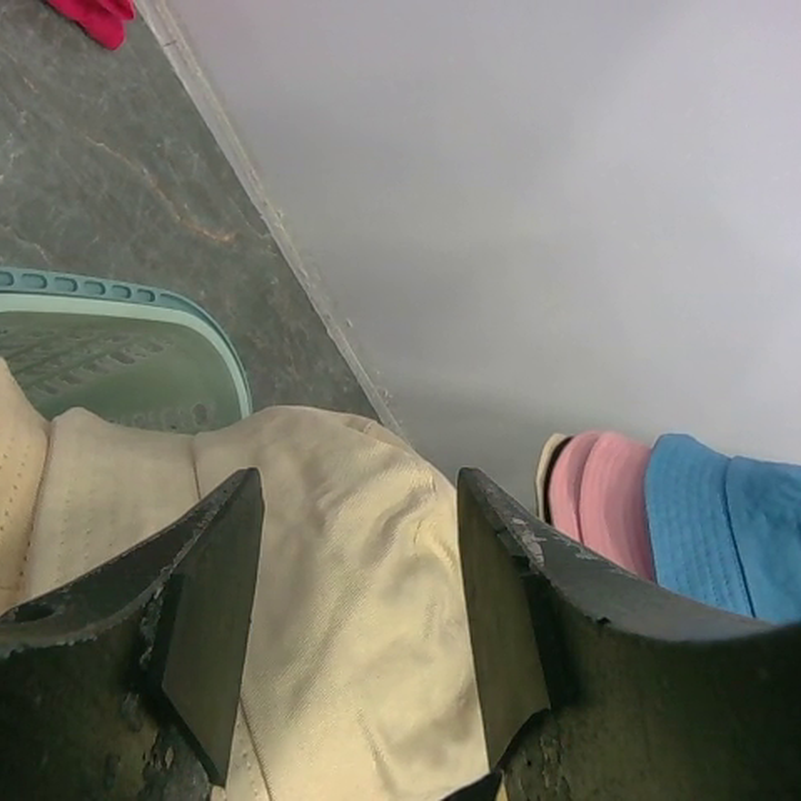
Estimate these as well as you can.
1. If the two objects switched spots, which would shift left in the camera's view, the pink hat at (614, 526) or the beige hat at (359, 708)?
the pink hat
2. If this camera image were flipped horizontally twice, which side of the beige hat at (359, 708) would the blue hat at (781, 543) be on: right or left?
right
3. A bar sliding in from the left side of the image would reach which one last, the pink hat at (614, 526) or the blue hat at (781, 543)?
the blue hat
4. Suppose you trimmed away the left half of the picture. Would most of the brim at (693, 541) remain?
yes
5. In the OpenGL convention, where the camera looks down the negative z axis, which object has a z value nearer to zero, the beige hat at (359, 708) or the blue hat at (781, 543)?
the beige hat
